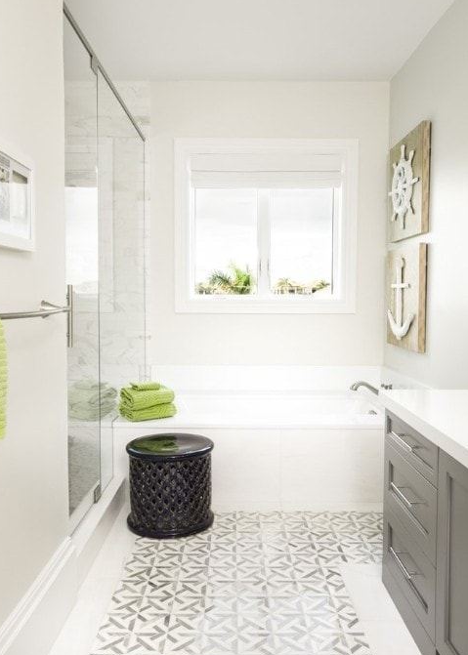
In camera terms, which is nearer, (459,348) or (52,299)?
(52,299)

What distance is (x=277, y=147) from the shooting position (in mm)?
3926

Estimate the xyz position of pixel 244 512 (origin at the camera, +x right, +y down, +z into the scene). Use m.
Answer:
(0.06, 0.98, 3.00)

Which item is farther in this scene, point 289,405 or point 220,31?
point 289,405

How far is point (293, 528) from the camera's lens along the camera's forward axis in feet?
9.19

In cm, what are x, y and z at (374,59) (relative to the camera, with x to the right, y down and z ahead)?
(87, -165, 350)

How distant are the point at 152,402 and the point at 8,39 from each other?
200 centimetres

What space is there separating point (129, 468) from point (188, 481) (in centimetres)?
39

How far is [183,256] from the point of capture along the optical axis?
3.95 m

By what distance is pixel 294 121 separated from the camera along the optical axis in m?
3.92

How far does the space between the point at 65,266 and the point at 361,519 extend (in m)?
1.94

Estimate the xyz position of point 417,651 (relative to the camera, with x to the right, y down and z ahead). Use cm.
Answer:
(58, 103, 179)

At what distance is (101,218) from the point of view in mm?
2744

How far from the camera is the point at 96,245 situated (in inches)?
104

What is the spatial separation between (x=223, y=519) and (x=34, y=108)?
2.10 metres

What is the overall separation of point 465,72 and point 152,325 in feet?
7.99

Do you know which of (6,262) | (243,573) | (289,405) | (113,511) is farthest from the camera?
(289,405)

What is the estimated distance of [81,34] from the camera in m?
2.33

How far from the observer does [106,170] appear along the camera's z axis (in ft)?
9.39

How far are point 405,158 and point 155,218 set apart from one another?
1683 millimetres

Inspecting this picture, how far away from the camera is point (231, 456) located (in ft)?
9.98

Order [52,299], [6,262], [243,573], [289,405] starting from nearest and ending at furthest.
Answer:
[6,262] < [52,299] < [243,573] < [289,405]
